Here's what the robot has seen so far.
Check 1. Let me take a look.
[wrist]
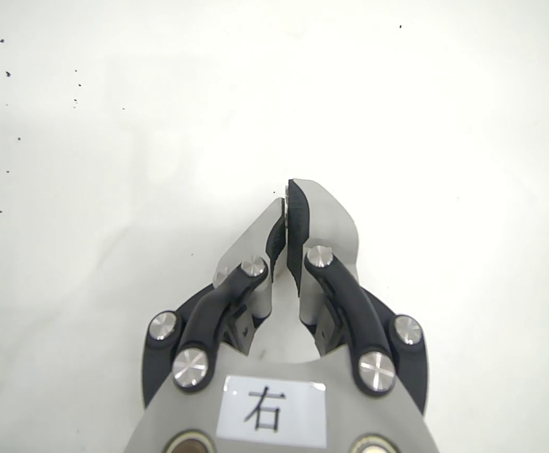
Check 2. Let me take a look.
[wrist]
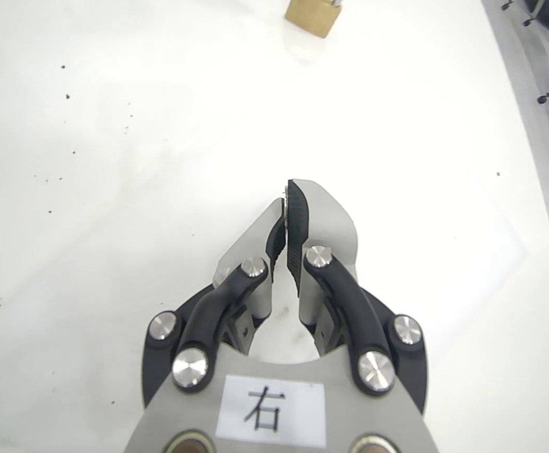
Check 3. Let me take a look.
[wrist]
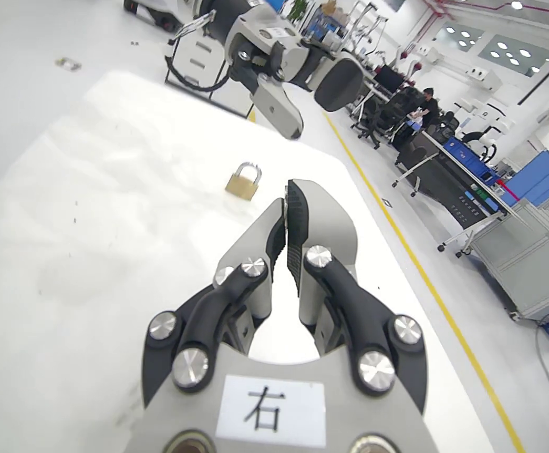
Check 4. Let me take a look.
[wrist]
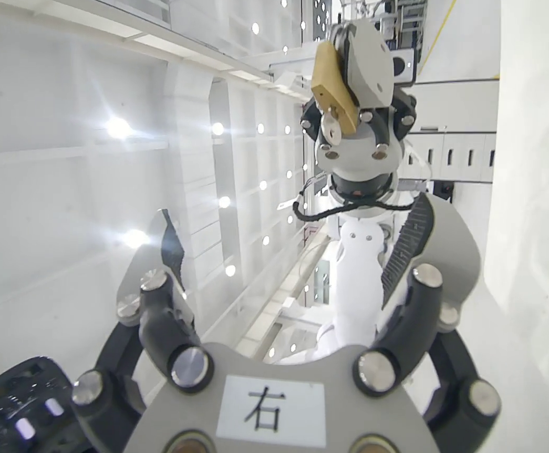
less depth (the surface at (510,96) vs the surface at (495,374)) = The surface at (510,96).
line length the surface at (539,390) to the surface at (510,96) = 1696 mm.
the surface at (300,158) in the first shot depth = 145 mm.
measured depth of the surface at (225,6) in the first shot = 142 mm.
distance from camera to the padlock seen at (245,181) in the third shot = 381 mm.
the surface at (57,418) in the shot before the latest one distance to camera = 161 mm.
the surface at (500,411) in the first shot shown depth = 157 mm.
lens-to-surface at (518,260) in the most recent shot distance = 351 mm.
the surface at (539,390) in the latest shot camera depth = 1224 mm.
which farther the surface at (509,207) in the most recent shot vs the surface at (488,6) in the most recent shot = The surface at (488,6) in the most recent shot.
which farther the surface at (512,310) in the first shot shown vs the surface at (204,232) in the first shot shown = The surface at (512,310) in the first shot shown.
